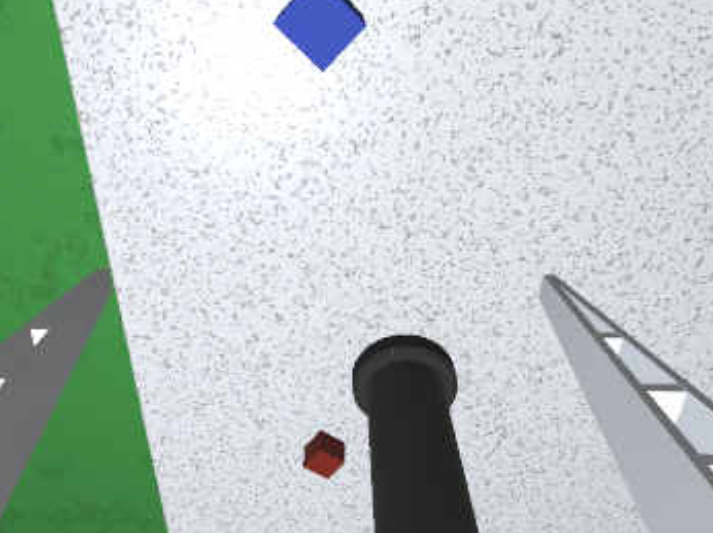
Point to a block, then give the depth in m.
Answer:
[320, 21], 0.348 m

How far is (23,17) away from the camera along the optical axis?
114.1cm

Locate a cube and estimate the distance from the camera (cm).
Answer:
[324,455], 55.2 cm

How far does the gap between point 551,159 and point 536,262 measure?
85 mm

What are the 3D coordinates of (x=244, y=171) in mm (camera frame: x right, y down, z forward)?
(-84, -70, 447)

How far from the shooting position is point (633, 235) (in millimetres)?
484

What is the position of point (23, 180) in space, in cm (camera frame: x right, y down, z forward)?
(-74.3, -19.1, 130.3)

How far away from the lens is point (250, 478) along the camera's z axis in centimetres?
60.3

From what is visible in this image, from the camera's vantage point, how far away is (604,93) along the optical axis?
429 millimetres

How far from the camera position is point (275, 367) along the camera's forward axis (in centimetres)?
53.7

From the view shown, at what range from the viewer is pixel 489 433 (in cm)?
58.0

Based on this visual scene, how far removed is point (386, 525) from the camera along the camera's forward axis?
1.249ft

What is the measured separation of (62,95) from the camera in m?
1.217
